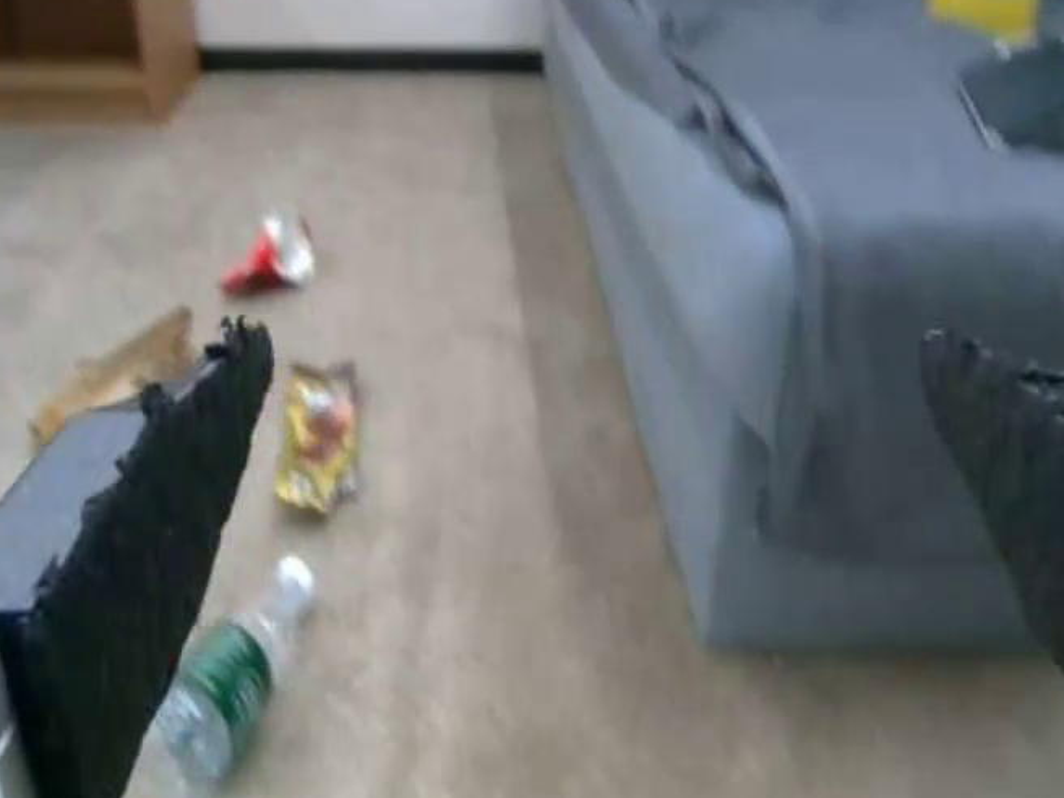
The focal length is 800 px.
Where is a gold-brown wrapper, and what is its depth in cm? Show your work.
Pixel: (317, 433)
Edges: (283, 437), (357, 445)
Size in the image = √((357 - 283)² + (445 - 437)²) = 74 px
Physical size ≈ 8.0 cm
Depth = focal length · physical size / size in the image = 800 · 8.0 / 74 = 86.5 cm
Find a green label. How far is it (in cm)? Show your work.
Pixel: (226, 686)
Edges: (212, 702), (269, 665)
Size in the image = √((269 - 212)² + (702 - 665)²) = 68 px
Physical size ≈ 4.5 cm
Depth = focal length · physical size / size in the image = 800 · 4.5 / 68 = 52.9 cm
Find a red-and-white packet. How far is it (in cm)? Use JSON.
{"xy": [273, 253], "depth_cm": 107.9}
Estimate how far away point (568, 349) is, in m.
1.024
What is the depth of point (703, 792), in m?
0.582
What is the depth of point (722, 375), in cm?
55.5
